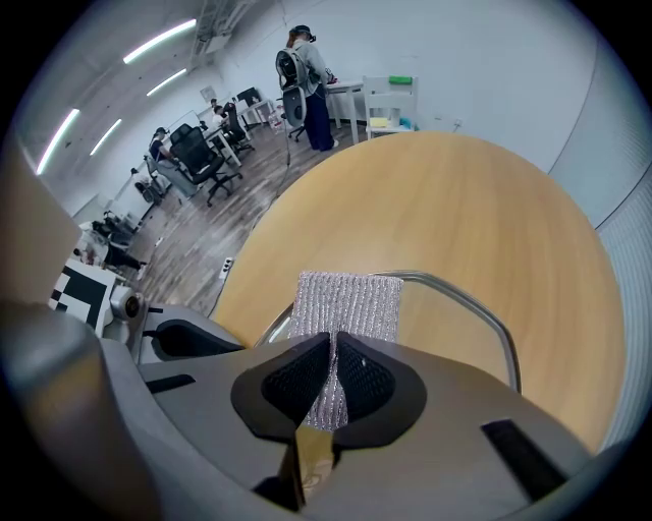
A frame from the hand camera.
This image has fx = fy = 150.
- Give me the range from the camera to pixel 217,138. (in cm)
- 180.5 centimetres
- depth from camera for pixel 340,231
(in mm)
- 206 millimetres
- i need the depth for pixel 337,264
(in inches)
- 7.3 inches
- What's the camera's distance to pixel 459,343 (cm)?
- 11.8 centimetres
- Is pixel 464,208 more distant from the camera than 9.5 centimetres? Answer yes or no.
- yes
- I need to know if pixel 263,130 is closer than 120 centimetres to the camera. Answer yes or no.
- no
